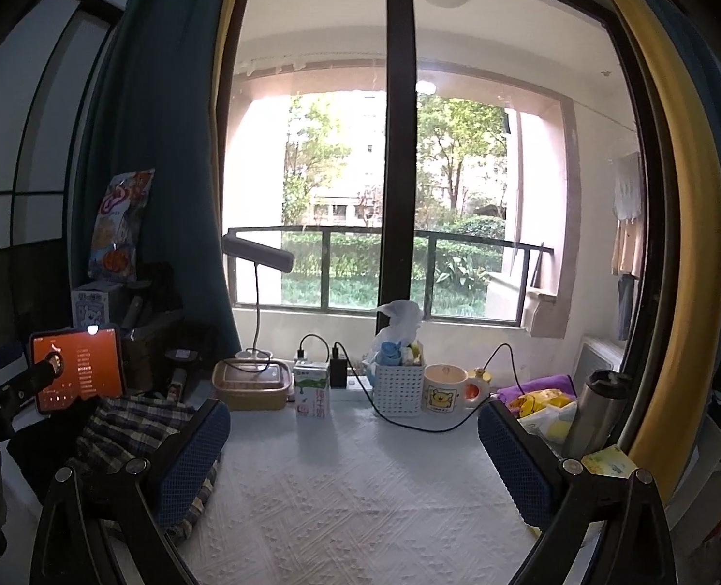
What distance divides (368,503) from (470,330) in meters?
1.940

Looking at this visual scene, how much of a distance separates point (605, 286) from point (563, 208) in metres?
0.650

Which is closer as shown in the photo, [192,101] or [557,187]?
[192,101]

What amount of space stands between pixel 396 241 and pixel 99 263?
0.742 m

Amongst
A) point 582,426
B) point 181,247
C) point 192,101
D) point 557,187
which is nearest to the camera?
point 582,426

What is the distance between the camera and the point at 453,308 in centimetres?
221.2

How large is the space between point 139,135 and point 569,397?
1210 millimetres

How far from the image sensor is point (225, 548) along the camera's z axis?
9.02 inches

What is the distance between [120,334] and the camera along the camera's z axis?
48.2 centimetres

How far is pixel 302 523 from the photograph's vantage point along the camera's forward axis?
11.52 inches

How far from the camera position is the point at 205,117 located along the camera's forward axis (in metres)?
0.459

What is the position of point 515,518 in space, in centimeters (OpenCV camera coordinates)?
(21.7, 30.2, 27.8)

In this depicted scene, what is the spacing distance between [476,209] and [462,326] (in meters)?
0.867

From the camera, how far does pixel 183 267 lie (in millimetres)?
582

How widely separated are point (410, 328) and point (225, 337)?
41.7cm

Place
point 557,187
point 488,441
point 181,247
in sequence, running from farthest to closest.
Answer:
point 557,187 → point 181,247 → point 488,441

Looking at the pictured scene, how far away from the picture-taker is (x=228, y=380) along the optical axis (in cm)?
53.4

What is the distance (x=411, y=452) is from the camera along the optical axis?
44.9 cm

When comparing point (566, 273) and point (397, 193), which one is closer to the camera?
point (397, 193)

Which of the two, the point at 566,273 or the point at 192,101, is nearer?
the point at 192,101

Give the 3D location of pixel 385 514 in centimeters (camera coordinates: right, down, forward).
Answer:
(3.6, 29.5, 31.6)

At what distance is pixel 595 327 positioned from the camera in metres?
1.736

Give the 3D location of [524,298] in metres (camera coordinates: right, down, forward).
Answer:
(1.312, 0.024, 2.123)
